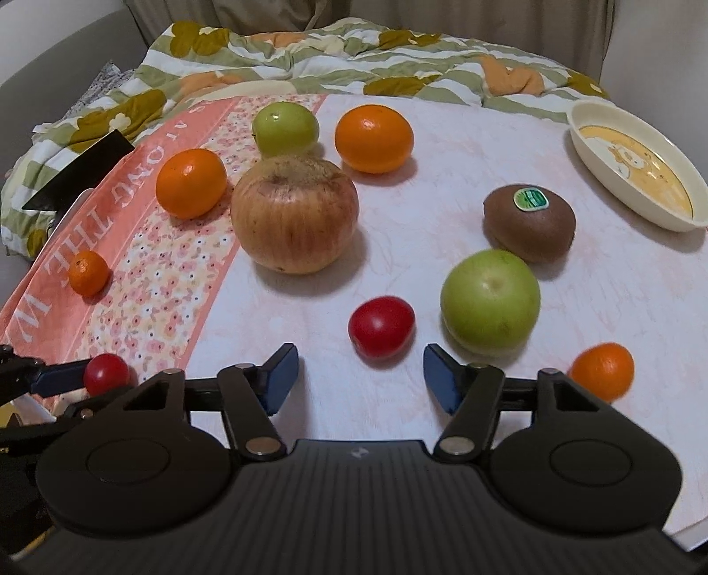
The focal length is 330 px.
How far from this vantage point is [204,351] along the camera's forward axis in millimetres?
173

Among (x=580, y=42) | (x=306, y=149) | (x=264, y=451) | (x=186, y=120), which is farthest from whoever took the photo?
(x=580, y=42)

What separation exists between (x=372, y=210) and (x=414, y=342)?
9.9 centimetres

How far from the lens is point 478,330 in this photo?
0.461 ft

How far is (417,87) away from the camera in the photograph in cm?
64.8

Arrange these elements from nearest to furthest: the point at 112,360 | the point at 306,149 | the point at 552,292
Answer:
the point at 112,360 < the point at 552,292 < the point at 306,149

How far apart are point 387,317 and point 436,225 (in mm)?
89

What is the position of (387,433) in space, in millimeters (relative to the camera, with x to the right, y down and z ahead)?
(14, 75, 145)

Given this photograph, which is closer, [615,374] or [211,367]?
[615,374]

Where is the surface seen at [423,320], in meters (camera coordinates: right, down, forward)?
(0.036, 0.025, 0.178)

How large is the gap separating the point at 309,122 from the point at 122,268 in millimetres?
188

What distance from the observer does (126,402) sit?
6.5cm

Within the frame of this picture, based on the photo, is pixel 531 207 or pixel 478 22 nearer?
pixel 531 207

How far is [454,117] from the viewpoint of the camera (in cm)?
29.6

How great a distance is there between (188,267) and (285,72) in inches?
32.42

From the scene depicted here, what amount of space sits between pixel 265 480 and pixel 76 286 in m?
0.241

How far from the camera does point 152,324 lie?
0.183 meters

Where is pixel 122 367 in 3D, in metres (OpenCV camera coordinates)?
(-0.136, 0.053, 0.149)

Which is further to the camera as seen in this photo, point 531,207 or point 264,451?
point 531,207

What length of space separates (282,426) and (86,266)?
0.186 meters

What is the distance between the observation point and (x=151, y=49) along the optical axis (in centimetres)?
77.5

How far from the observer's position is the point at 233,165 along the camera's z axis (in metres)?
0.269

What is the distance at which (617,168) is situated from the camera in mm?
245
